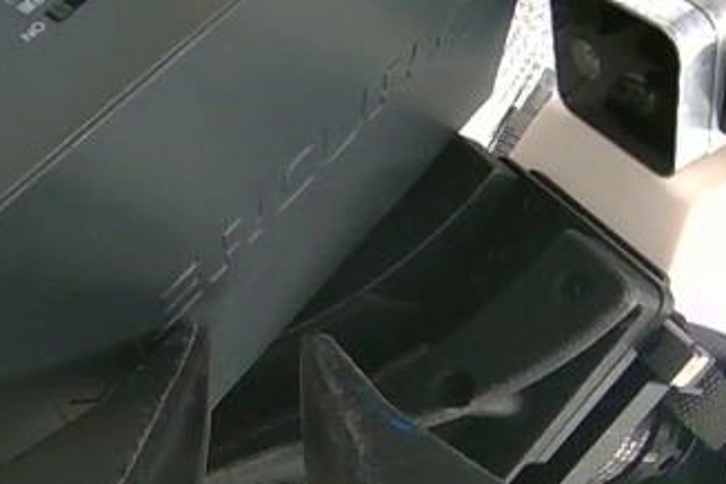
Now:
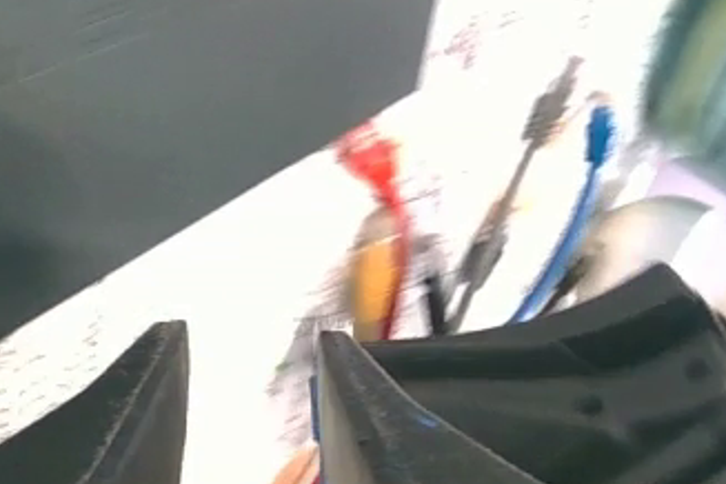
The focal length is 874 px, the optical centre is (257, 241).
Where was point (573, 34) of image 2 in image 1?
hidden
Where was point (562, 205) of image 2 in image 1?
hidden
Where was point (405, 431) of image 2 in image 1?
on the gripper
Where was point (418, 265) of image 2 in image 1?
hidden
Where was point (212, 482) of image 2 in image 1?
hidden
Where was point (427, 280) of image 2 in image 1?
hidden
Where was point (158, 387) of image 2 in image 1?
on the gripper
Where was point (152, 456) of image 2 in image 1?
on the gripper
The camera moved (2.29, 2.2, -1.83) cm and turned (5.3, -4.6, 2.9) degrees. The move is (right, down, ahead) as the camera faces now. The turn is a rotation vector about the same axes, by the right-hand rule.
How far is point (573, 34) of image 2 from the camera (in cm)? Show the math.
Match in image 1: hidden, so can't triangulate
Depth by eye ≈ 38.5 cm
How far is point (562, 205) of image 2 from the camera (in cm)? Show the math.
Match in image 1: hidden, so can't triangulate
Depth by eye ≈ 51.9 cm
